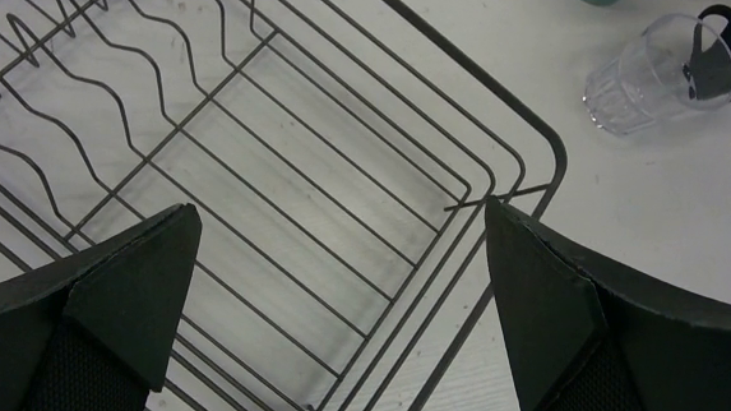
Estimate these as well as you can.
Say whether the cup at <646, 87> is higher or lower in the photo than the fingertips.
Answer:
In the photo, the cup at <646, 87> appears higher than the fingertips.
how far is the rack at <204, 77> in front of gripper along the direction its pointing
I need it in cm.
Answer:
Something like 22 cm.
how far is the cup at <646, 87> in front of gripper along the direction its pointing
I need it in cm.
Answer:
Something like 22 cm.
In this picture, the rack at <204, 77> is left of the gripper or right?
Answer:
Left, judging by the image.
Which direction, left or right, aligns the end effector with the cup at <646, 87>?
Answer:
The answer is right.
